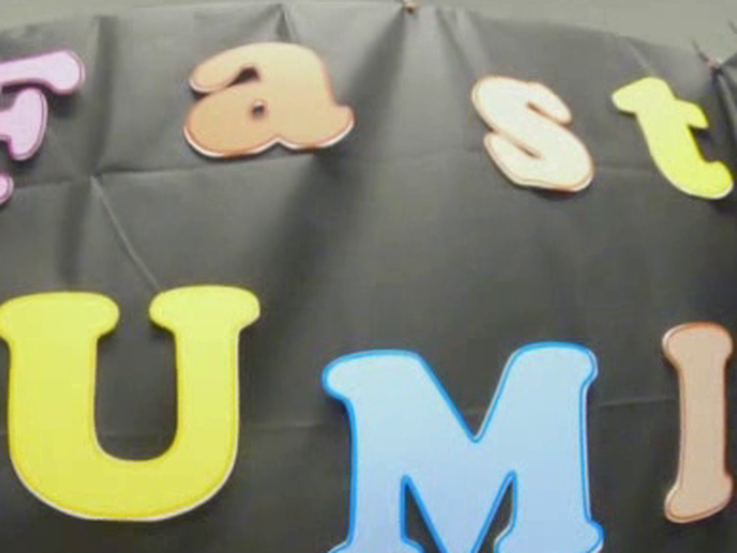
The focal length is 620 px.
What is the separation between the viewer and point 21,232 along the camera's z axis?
78.5 centimetres

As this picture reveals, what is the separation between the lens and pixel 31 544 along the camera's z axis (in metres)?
0.602

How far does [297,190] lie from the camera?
0.861 metres

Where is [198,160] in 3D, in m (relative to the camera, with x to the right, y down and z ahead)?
(-0.241, -0.201, 0.874)

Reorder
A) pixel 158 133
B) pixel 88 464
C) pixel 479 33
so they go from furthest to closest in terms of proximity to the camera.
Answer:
pixel 479 33 → pixel 158 133 → pixel 88 464

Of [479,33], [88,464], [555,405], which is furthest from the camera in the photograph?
[479,33]

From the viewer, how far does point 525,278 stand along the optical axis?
0.830 meters

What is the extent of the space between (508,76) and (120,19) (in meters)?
0.698

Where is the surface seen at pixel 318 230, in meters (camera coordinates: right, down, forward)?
(-0.067, -0.071, 0.840)

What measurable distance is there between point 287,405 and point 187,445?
14.0cm

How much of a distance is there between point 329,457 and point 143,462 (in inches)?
9.32

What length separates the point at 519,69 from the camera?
3.301 feet

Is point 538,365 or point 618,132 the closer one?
point 538,365

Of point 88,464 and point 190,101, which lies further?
point 190,101

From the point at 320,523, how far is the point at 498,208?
0.544 metres

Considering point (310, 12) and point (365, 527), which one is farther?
point (310, 12)

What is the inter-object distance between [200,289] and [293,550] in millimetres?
402

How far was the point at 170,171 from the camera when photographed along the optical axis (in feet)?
2.820

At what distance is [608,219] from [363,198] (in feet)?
1.258

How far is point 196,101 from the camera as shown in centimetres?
92.6

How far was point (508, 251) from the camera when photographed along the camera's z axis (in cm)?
84.4

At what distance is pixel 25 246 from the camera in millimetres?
776

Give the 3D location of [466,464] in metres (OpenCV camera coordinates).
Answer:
(0.134, 0.253, 0.726)
